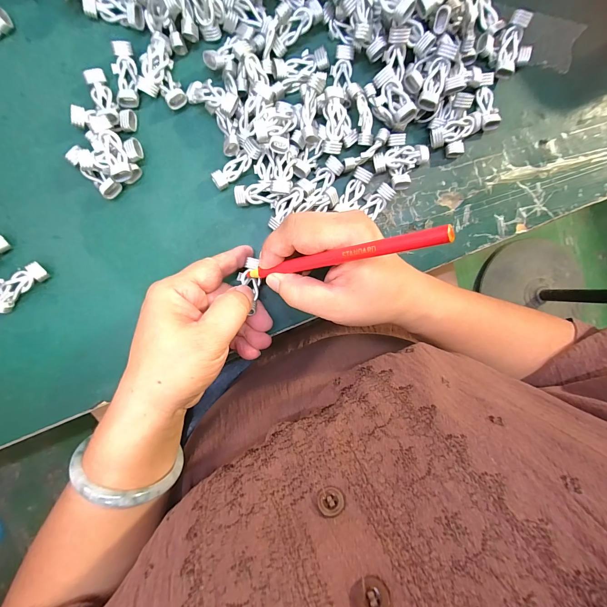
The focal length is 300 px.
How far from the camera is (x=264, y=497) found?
0.152 m

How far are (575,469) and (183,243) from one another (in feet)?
0.886

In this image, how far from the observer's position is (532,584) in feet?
0.360

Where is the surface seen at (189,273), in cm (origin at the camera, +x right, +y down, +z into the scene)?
(-7.5, -2.0, 20.1)

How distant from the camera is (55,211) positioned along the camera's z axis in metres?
0.238

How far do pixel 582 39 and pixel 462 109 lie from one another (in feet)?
0.434

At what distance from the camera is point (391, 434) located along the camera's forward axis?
157 millimetres

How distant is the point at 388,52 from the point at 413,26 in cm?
2.5

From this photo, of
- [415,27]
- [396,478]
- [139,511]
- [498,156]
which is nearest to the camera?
[396,478]

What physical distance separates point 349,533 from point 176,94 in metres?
0.302

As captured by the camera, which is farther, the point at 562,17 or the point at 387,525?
the point at 562,17

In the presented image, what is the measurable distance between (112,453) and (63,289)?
0.141m

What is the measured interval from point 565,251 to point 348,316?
3.899 ft

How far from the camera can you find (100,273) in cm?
24.2

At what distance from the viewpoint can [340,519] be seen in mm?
138

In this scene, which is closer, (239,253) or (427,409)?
(427,409)

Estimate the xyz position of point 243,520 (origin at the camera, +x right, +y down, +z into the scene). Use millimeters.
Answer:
(-28, 103, 145)

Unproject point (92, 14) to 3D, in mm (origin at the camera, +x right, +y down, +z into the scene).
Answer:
(-160, -219, 231)

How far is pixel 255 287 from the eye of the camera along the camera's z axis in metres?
0.230

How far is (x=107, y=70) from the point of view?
0.234m

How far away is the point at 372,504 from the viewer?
13.9cm

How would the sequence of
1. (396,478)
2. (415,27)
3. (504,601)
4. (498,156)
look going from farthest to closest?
1. (498,156)
2. (415,27)
3. (396,478)
4. (504,601)

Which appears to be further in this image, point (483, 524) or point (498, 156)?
point (498, 156)
